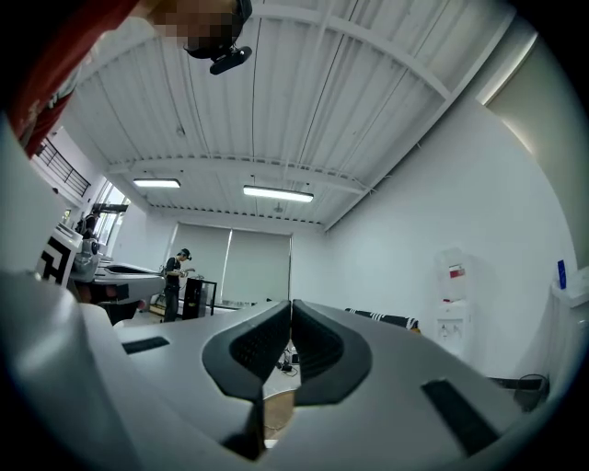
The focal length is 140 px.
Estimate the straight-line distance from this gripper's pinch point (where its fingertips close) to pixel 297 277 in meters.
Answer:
3.516

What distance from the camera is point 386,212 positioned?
1904 mm

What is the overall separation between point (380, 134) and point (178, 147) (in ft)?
9.624

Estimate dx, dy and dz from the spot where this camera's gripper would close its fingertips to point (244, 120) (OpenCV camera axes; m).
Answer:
(-0.594, -1.425, 1.246)

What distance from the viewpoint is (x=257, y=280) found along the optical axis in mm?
3374

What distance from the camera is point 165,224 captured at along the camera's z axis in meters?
3.148

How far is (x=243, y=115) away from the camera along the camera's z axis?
1.298m

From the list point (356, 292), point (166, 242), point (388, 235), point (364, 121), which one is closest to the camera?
point (364, 121)

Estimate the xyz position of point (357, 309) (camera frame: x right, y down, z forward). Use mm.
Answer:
(1151, 1384, 2221)

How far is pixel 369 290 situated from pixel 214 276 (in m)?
3.459

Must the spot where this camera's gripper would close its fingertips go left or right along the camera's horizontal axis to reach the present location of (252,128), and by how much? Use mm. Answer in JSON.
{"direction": "left", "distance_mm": 514}

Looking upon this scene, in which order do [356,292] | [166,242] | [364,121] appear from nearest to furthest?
[364,121]
[356,292]
[166,242]

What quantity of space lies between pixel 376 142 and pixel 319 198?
59.31 inches

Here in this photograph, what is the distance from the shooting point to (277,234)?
12.271 ft

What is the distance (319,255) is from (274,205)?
1764mm

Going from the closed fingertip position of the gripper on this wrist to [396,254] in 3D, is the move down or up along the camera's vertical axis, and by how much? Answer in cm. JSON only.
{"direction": "down", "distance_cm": 23.2}

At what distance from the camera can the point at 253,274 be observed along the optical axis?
3399mm

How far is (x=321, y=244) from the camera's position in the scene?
3789 millimetres

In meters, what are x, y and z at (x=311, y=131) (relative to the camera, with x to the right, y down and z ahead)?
(0.216, -1.278, 1.499)

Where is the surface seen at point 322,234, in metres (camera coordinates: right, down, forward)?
(0.801, 0.016, 3.876)

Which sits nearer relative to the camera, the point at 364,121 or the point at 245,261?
the point at 364,121

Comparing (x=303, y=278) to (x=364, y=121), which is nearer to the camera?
(x=364, y=121)

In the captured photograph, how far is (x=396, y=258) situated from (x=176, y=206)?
5.101 m

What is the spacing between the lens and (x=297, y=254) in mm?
3632

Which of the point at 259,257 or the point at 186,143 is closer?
the point at 186,143

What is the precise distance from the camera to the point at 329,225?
359.0 cm

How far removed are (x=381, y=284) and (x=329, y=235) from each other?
2197mm
